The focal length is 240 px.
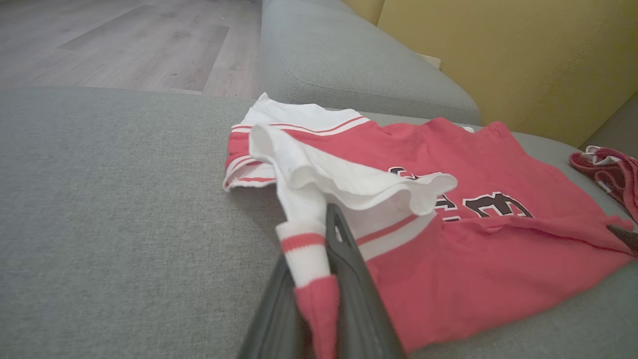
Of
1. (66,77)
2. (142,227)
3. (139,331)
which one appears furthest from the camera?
(66,77)

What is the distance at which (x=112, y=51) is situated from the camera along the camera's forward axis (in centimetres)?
116.7

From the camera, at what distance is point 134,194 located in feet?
0.540

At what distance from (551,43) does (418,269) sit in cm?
72.4

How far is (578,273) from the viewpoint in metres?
0.178

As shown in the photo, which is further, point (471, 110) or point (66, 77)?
point (66, 77)

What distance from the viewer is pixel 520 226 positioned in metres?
0.202

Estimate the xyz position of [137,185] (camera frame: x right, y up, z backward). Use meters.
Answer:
(-0.129, 0.004, -0.170)

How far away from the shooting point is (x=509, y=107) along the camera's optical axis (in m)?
0.629

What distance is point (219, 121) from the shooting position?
0.835 feet

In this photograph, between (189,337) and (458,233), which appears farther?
(458,233)

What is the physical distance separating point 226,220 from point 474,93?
838 mm

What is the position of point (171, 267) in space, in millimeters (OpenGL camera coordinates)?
(-83, -43, -135)

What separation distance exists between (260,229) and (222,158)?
3.22 inches

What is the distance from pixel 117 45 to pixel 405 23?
1472mm

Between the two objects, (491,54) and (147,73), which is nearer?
(491,54)

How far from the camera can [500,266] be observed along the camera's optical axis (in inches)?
6.70

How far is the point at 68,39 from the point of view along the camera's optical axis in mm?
1168

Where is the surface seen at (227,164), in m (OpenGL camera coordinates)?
(-0.073, 0.020, -0.193)

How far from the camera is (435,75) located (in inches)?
27.20

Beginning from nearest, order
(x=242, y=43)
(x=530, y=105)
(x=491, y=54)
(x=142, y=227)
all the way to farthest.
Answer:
(x=142, y=227)
(x=530, y=105)
(x=491, y=54)
(x=242, y=43)

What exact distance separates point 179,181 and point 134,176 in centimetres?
3.2

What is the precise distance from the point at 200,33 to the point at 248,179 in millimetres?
1956
